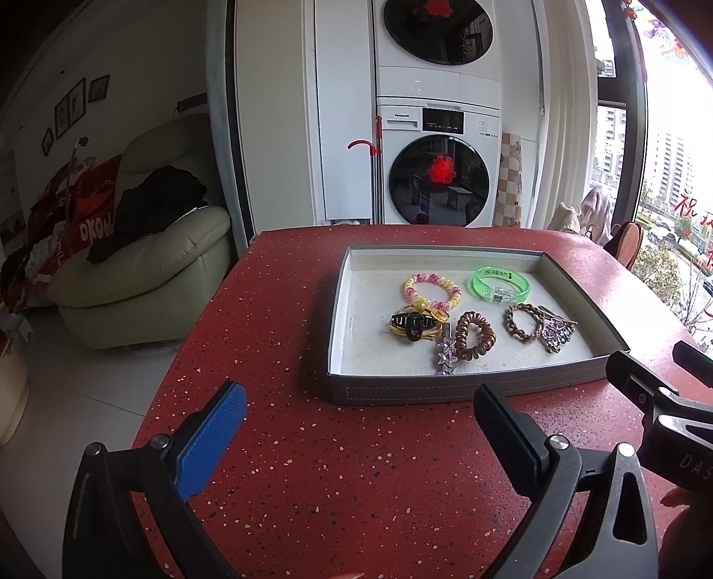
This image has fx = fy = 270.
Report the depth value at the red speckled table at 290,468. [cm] Depth: 15.6 cm.
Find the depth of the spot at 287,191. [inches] Maybe 36.4 in.
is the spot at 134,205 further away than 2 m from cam No
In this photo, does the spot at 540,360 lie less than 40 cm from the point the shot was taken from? Yes
